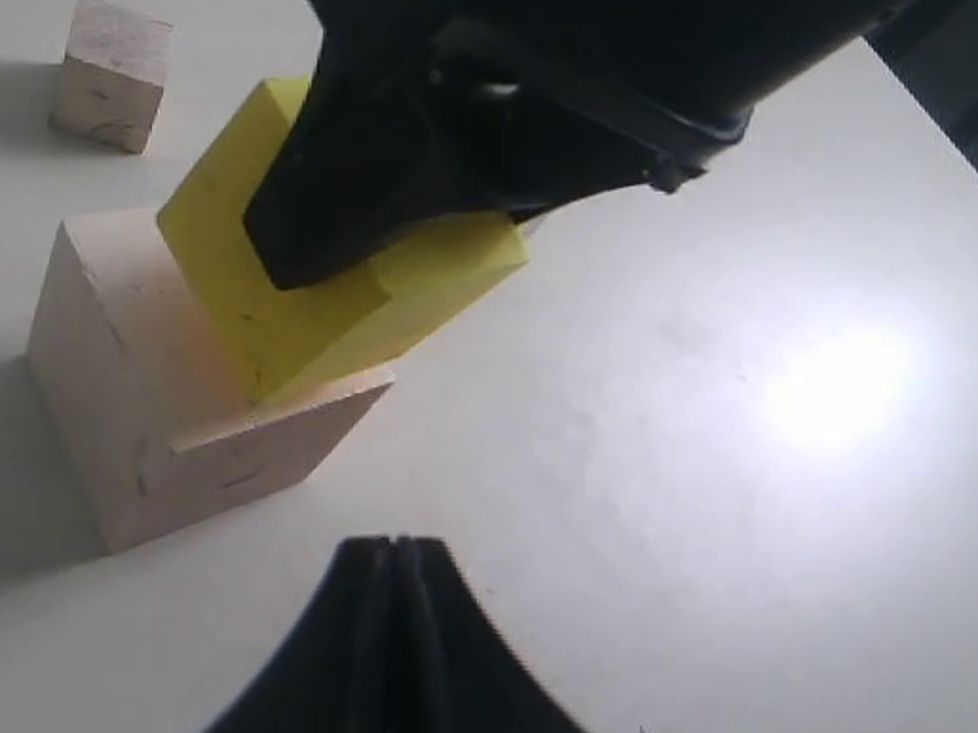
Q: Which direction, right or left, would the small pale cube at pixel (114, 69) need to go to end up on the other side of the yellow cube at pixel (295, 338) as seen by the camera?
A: Right.
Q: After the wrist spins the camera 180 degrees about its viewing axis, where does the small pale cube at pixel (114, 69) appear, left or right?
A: Right.
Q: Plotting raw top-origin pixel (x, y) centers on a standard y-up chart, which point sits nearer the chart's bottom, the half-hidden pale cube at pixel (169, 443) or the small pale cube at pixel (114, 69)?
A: The small pale cube.
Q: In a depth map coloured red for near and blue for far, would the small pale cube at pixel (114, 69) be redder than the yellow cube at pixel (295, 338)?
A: No.
